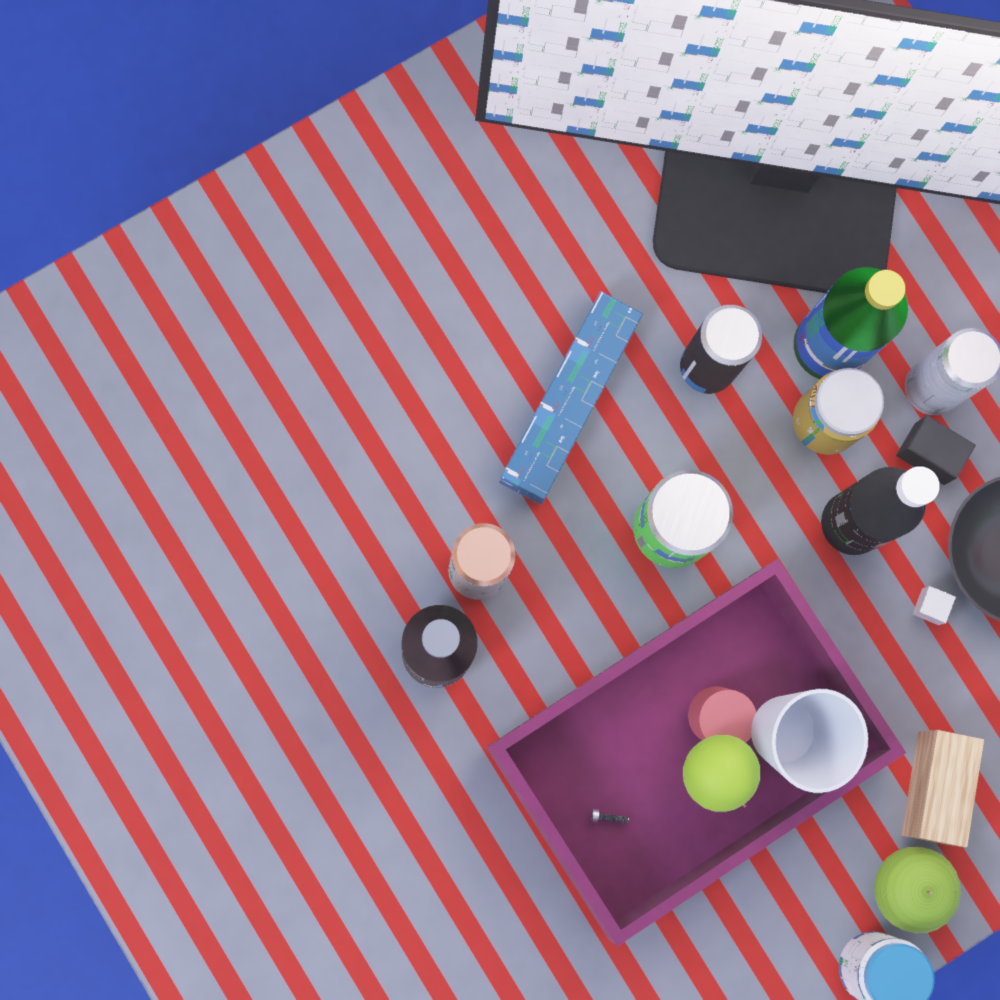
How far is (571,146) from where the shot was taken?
1.796m

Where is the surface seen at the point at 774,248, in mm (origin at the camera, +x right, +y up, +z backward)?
(255, 234, -1781)

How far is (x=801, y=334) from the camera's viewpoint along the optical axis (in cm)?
174.3

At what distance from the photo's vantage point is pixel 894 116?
1544 millimetres

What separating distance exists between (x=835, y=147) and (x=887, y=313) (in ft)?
0.504

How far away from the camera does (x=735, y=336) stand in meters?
1.639

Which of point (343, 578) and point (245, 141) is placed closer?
point (343, 578)

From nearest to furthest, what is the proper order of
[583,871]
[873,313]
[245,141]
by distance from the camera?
[873,313] → [583,871] → [245,141]

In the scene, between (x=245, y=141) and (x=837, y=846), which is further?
(x=245, y=141)

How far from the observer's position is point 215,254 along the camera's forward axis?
1.764 meters

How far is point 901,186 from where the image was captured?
1.707 meters

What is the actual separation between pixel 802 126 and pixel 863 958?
702 millimetres

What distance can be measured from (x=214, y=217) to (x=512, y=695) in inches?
20.39

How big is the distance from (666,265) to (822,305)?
0.593ft

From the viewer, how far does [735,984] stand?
5.559 feet

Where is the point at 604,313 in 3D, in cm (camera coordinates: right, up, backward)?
(9.5, 16.9, -173.8)

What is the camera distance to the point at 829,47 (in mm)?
1428
